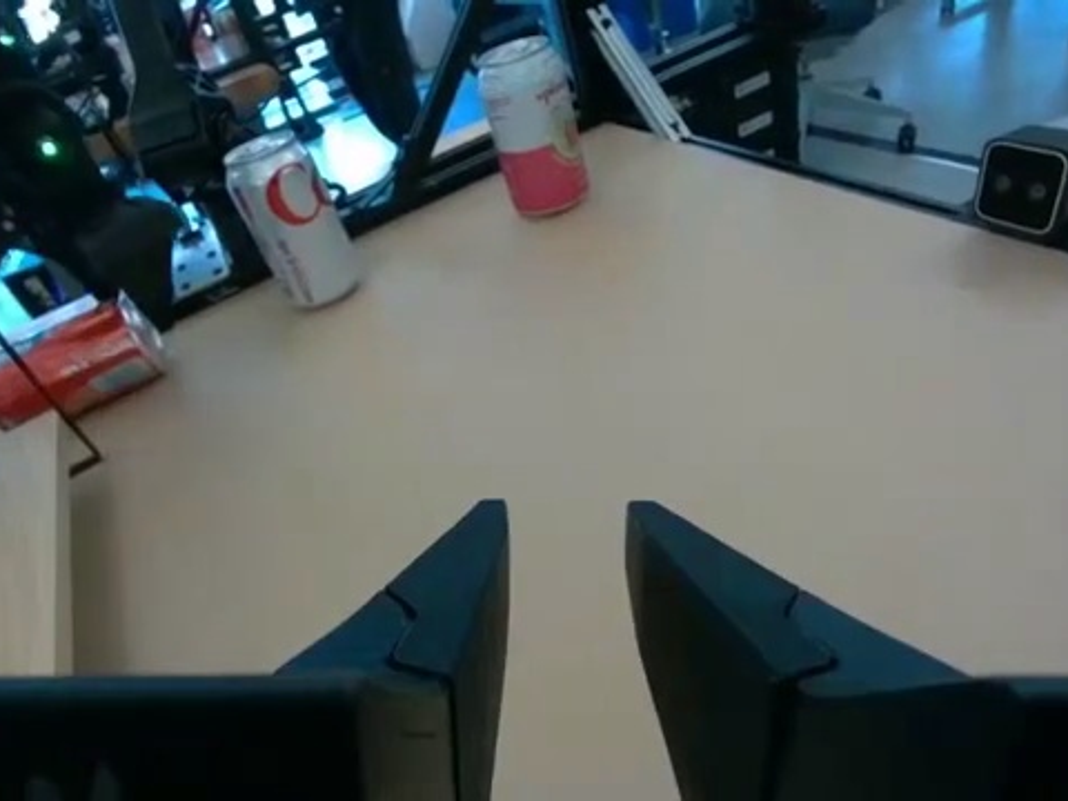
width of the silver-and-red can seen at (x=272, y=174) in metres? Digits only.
0.062
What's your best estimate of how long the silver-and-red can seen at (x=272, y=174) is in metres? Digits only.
0.128
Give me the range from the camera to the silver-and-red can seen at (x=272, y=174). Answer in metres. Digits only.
0.503
